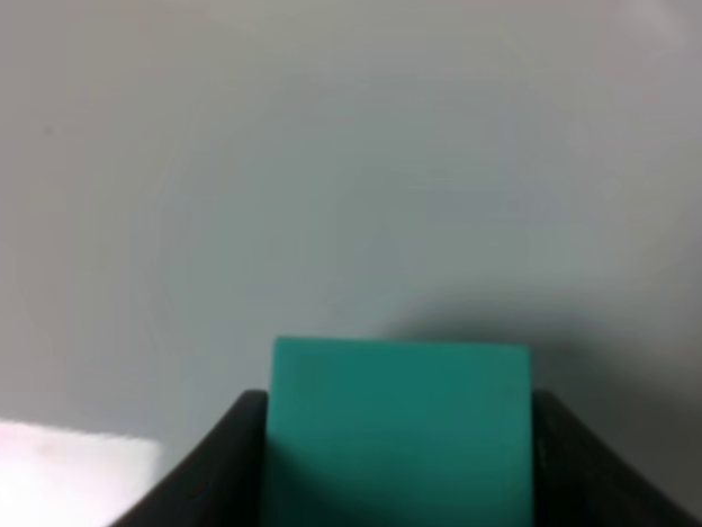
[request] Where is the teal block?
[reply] The teal block is between the two black gripper fingers.
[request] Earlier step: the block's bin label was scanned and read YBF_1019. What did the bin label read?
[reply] YBF_1019
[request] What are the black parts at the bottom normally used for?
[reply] Gripping and holding objects
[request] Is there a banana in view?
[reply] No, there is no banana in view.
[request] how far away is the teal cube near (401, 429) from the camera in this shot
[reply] 10.1 cm
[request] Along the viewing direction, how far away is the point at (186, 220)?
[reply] 15.3 cm
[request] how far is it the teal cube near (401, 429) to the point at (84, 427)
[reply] 7.9 cm
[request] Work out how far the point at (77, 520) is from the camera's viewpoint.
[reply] 14.5 cm
